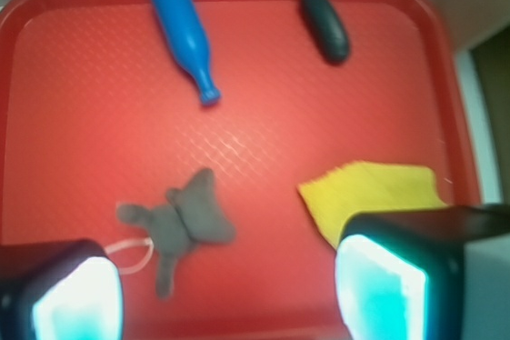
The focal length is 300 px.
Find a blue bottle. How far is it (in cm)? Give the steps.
Location: (183, 28)
Edge pixels: (169, 46), (204, 33)
Apparent size = sqrt((204 - 169)^2 + (46 - 33)^2) = 37 px
Physical size ≈ 3.0 cm
Distance from the camera = focal length * physical size / apparent size = 300 * 3.0 / 37 = 24.3 cm
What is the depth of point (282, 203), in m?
0.241
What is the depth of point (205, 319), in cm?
22.2
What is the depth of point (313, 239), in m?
0.238
